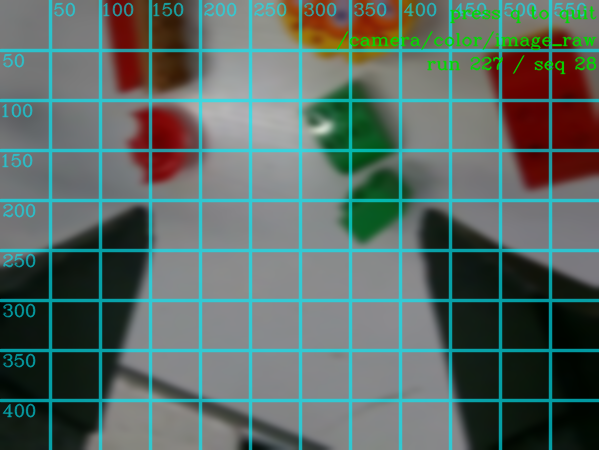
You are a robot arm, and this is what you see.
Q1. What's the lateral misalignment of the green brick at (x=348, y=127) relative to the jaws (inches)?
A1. right 1.2

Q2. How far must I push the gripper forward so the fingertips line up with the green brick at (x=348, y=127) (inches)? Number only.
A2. 3.6

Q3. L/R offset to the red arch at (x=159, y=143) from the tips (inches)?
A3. left 3.4

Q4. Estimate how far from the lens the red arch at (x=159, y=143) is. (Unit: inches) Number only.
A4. 12.1

